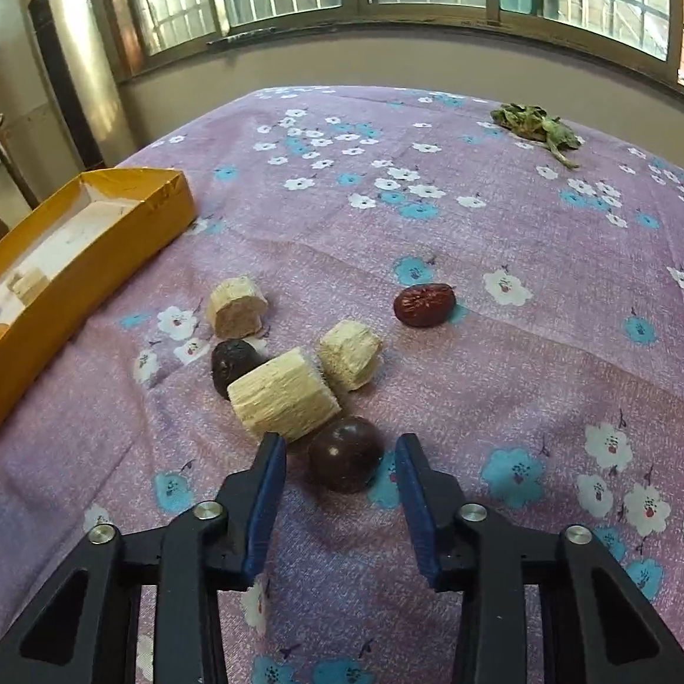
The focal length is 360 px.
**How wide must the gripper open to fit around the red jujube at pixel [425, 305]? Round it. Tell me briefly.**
Width-wise, the red jujube at pixel [425, 305] comes in at 0.02 metres.

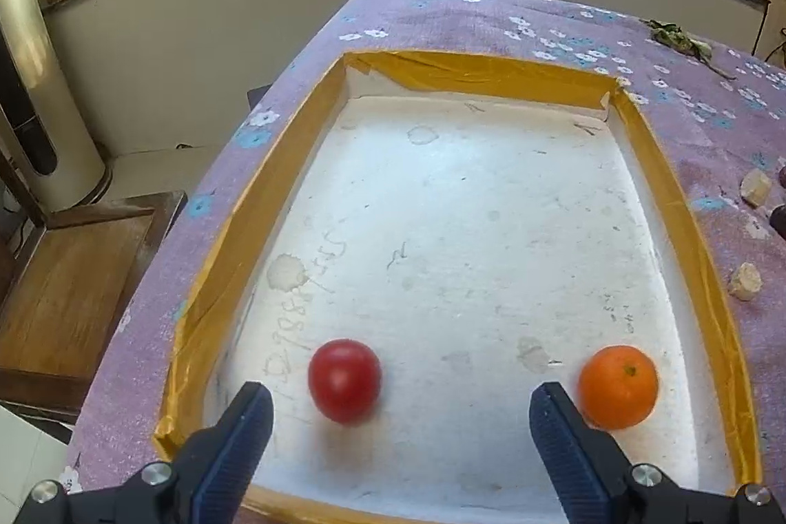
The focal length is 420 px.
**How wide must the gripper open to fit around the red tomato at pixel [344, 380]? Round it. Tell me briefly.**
Width-wise, the red tomato at pixel [344, 380] comes in at 0.03 metres.

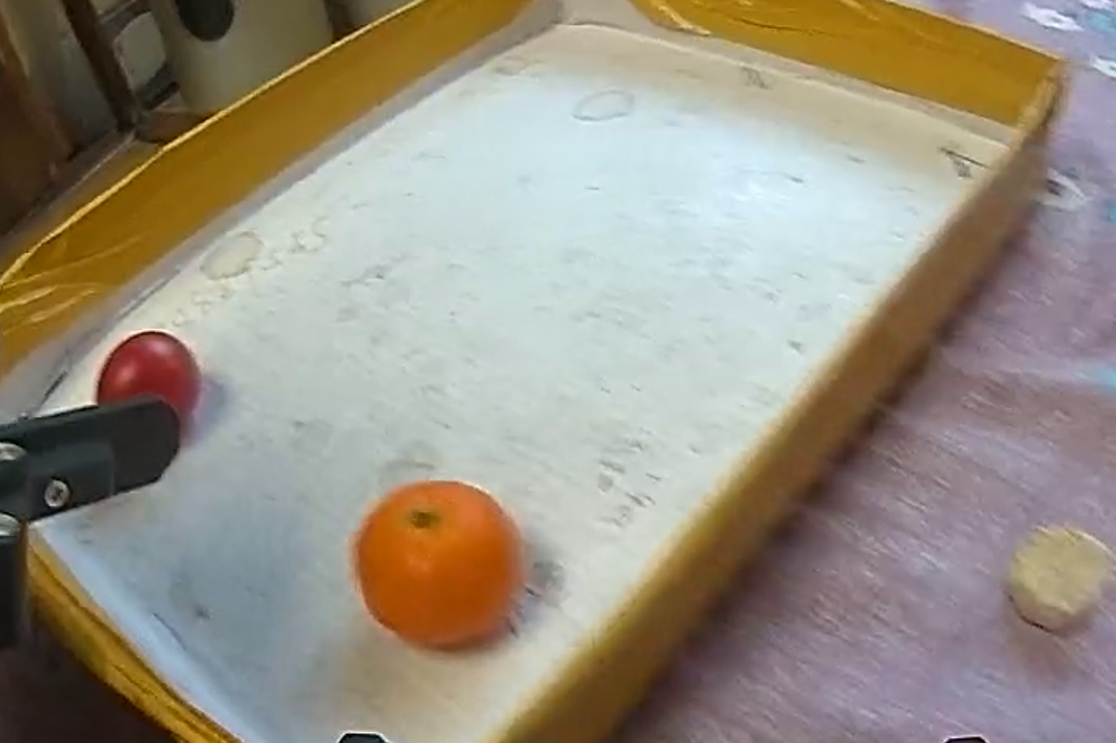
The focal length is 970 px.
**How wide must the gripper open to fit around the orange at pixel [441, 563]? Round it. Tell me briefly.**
Width-wise, the orange at pixel [441, 563] comes in at 0.04 metres.

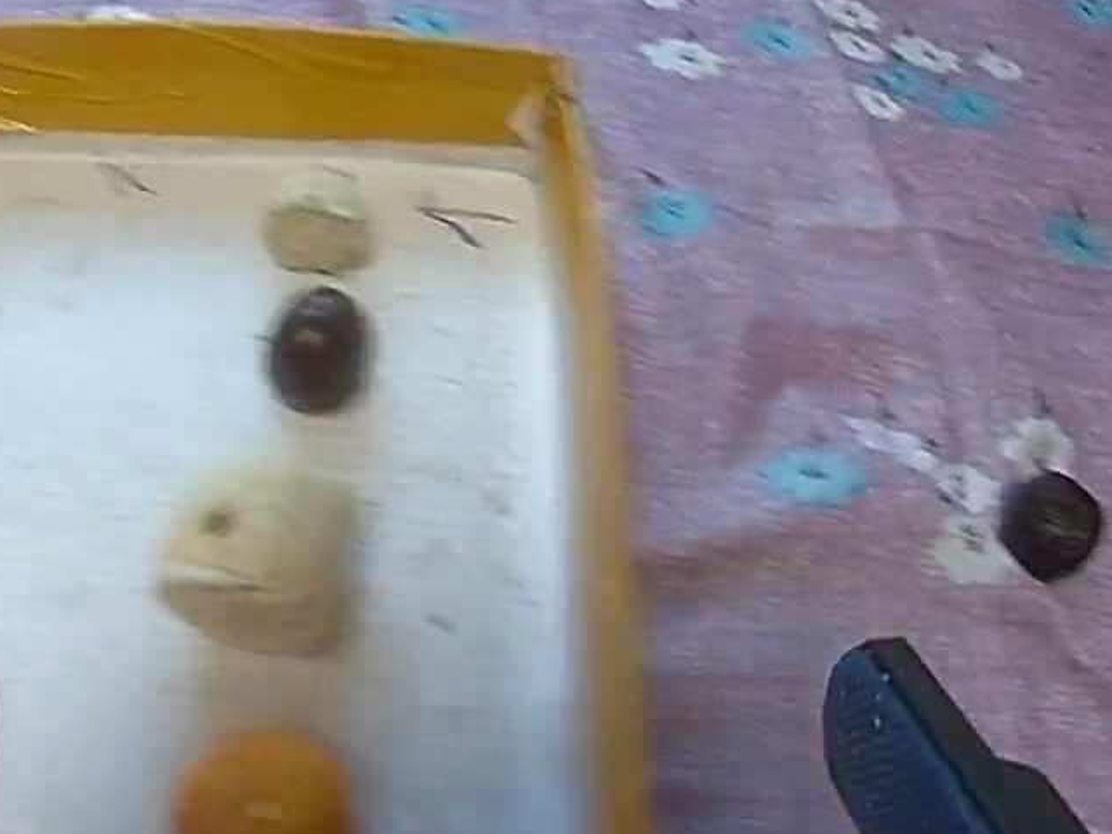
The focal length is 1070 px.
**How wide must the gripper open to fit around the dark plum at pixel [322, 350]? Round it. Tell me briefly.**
Width-wise, the dark plum at pixel [322, 350] comes in at 0.02 metres.

